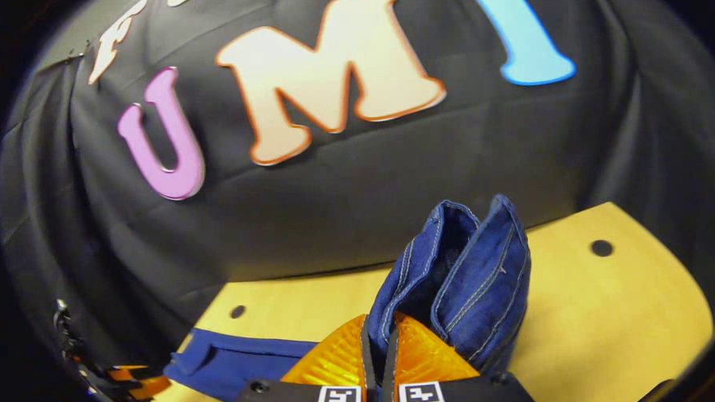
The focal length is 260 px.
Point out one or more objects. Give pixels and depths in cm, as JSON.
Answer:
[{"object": "jeans", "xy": [234, 365], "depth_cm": 34.5}]

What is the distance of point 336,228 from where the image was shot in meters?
0.484

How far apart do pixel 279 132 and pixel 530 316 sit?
0.521 meters

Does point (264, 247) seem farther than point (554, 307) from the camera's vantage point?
Yes

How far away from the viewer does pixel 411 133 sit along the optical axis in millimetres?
370

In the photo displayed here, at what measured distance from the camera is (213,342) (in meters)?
0.412

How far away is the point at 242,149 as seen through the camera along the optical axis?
1.318 ft

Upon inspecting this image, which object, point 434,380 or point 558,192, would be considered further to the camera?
point 558,192

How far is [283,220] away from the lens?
0.480m

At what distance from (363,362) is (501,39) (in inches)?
17.86

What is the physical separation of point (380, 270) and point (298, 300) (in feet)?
0.649

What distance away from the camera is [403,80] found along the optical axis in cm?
32.5

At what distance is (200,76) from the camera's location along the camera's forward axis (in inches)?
13.03

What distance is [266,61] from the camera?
31.8 centimetres

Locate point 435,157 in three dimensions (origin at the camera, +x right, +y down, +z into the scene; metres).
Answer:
(0.125, -0.081, 0.390)

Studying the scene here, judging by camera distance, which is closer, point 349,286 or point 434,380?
point 434,380

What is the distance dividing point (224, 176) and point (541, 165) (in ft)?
1.961

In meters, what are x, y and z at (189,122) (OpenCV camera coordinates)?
(-0.315, -0.165, 0.373)
